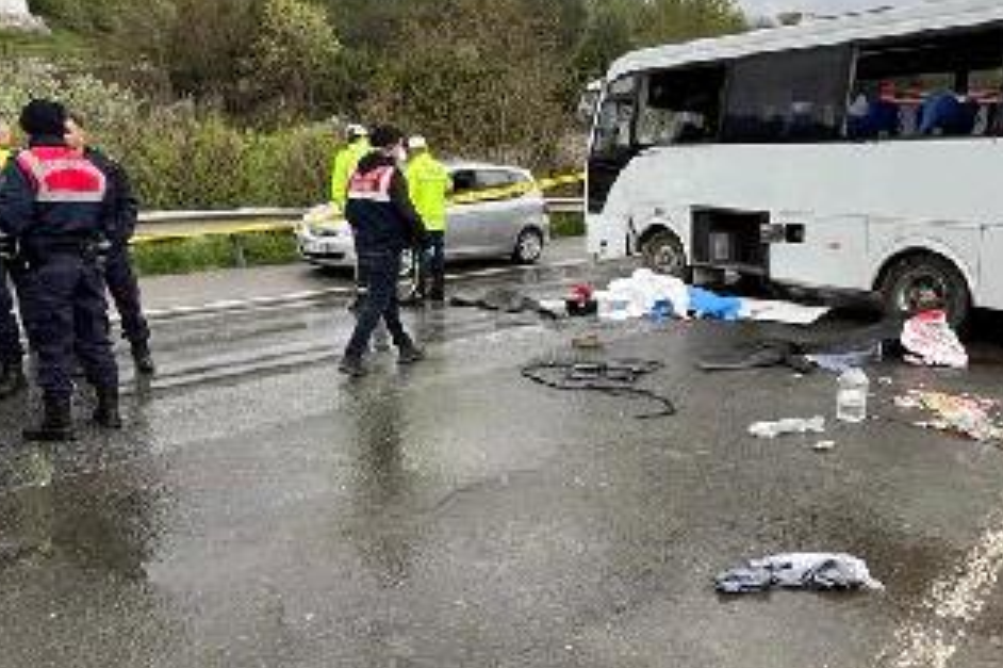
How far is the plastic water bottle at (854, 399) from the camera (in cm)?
620.7
